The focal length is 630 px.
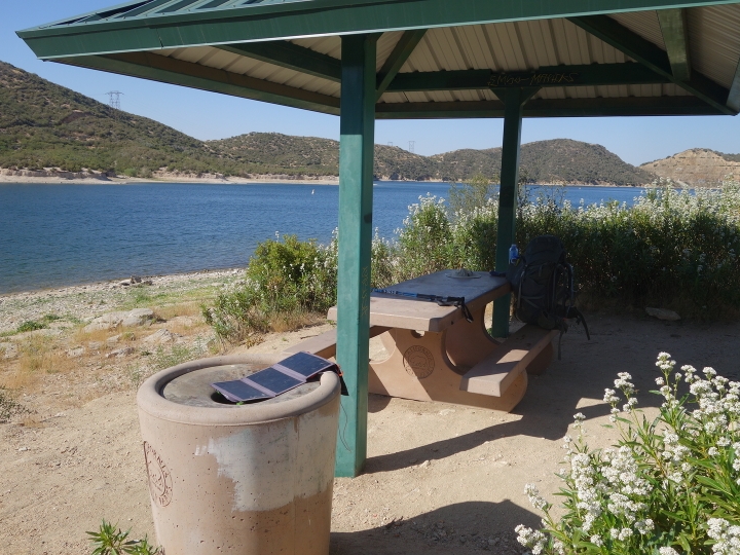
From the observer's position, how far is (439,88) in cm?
661

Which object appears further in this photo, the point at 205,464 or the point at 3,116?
the point at 3,116

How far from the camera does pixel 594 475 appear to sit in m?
2.28

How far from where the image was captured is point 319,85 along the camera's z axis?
660 centimetres

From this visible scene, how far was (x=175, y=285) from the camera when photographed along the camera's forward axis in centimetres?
1796

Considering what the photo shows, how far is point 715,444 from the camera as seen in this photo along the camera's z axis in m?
2.32

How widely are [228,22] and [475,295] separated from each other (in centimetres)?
304

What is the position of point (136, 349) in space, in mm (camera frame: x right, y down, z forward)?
(-3285, 1019, 8939)

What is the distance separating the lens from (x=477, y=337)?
595cm

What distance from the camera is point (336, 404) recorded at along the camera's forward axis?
2750 millimetres

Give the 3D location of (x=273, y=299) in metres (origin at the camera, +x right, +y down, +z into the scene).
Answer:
(-1.31, 0.30, 8.68)

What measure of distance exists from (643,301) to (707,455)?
659 cm

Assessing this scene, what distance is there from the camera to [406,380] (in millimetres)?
5462

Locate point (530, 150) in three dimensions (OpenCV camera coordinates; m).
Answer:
(17.57, -13.85, 69.02)

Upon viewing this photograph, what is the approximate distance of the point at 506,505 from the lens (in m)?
3.74

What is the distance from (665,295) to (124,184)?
257 ft

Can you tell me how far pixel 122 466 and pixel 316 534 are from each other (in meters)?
2.27

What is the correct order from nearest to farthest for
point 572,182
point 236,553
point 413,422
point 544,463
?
point 236,553, point 544,463, point 413,422, point 572,182

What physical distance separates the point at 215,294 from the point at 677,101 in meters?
9.90

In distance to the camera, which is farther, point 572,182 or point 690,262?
point 572,182

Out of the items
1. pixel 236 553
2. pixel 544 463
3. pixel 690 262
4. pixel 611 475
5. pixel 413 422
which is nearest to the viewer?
pixel 611 475

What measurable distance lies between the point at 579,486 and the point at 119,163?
81618mm

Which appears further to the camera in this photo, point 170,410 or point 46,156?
point 46,156
